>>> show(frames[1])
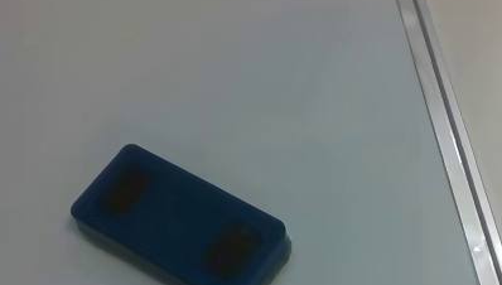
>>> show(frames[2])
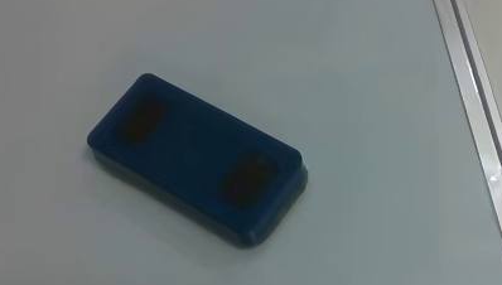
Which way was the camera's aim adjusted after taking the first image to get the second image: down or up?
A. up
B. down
B.
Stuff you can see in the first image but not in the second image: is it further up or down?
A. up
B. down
A.
